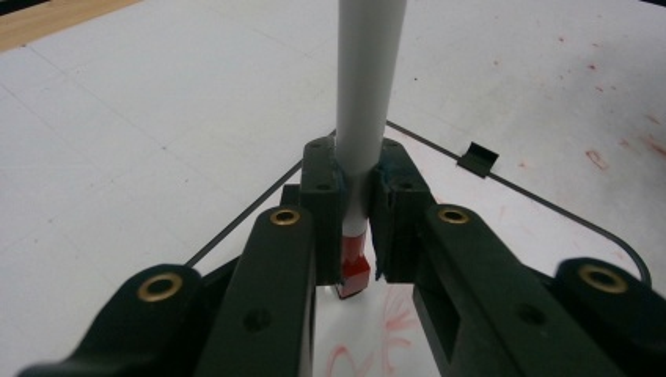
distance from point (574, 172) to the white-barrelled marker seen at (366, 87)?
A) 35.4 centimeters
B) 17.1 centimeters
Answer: B
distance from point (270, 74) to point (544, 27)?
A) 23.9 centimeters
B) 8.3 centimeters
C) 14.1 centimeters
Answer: A
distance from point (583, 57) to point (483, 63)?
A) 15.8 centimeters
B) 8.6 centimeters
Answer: B
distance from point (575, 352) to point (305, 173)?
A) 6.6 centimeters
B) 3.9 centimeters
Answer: A
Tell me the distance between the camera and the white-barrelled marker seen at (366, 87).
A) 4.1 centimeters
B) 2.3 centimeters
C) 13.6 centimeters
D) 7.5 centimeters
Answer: D
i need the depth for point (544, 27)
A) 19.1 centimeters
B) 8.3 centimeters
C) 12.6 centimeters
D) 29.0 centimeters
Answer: D
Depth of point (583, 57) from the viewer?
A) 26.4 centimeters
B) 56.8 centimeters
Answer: A
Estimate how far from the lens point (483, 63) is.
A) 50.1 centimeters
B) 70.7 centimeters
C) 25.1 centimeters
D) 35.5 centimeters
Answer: C
